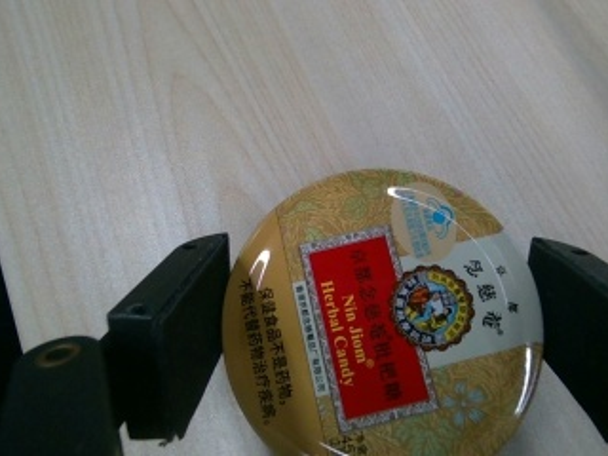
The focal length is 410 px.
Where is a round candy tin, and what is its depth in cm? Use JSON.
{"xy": [384, 333], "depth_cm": 7.4}
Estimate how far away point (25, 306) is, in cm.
11.5
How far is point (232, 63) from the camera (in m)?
0.133
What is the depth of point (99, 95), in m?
0.131
